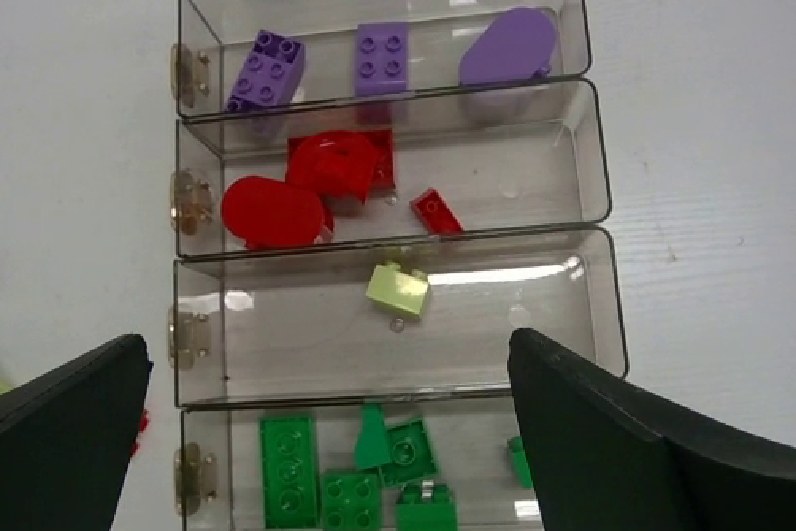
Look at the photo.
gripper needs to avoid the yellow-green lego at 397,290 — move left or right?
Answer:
left
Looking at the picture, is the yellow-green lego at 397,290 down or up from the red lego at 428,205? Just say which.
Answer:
down
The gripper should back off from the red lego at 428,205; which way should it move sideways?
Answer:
left
